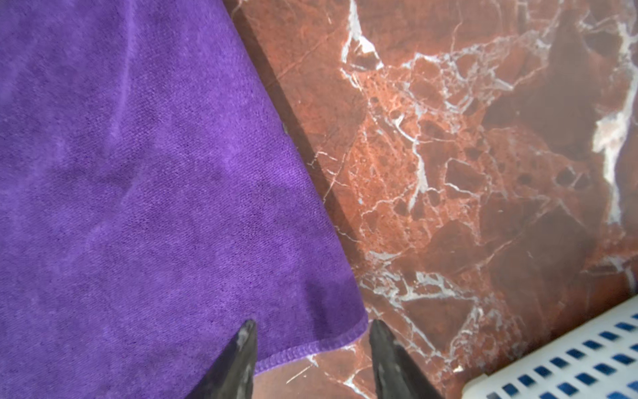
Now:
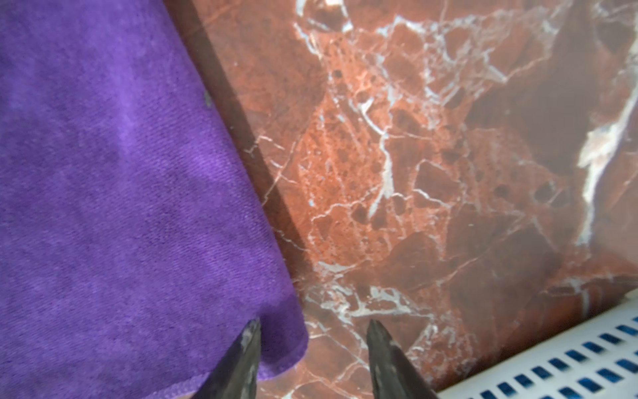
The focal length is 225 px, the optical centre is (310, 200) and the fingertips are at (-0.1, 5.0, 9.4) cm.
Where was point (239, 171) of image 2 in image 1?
[308, 178]
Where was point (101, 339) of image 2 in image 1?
[202, 321]
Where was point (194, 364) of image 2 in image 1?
[273, 343]
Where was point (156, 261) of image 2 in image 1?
[245, 254]
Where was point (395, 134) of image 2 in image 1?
[424, 140]
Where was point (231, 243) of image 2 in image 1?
[303, 235]
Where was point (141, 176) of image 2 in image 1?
[240, 187]
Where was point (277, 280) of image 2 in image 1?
[341, 263]
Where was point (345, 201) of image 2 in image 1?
[388, 198]
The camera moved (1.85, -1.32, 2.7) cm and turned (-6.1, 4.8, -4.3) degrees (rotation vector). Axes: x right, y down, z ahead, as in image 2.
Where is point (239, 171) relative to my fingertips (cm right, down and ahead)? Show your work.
Same point in image 1: (308, 178)
Lens distortion: small
Corrected for the turn = (308, 178) rotated by (6.1, -4.8, 4.3) degrees = (292, 153)
Disparity in x = 292 − 239 = 53 px
Pixels from centre = 292 − 310 = -18 px
Depth = (focal length × move right − pixels from centre × move ahead) ÷ disparity = (225 × 1.85 − (-18) × 2.7) ÷ 53 = (416.25 − (-48.6)) ÷ 53 = 464.85 ÷ 53 = 8.8 cm
Right of the camera = (x − centre x) × depth ÷ focal length = (239 − 310) × 8.8 ÷ 225 = -2.8 cm
Down from the camera = (y − centre y) × depth ÷ focal length = (171 − 200) × 8.8 ÷ 225 = -1.1 cm
Offset = (right, down, depth) − fingertips = (-2.8, -1.1, 8.8) − (-0.1, 5.0, 9.4) = (-2.7, -6.1, -0.6) cm
If I closed now, would that point be between the fingertips? no
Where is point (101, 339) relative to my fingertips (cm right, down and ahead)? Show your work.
Same point in image 1: (202, 321)
Lens distortion: small
Corrected for the turn = (202, 321) rotated by (6.1, -4.8, 4.3) degrees = (176, 287)
Disparity in x = 176 − 101 = 75 px
Pixels from centre = 176 − 310 = -134 px
Depth = (focal length × move right − pixels from centre × move ahead) ÷ disparity = (225 × 1.85 − (-134) × 2.7) ÷ 75 = (416.25 − (-361.8)) ÷ 75 = 778.05 ÷ 75 = 10.4 cm
Right of the camera ≈ -9.7 cm
Down from the camera ≈ 6.0 cm
Offset = (right, down, depth) − fingertips = (-9.7, 6.0, 10.4) − (-0.1, 5.0, 9.4) = (-9.6, 1.0, 1.0) cm
If I closed now, would that point be between the fingertips? no
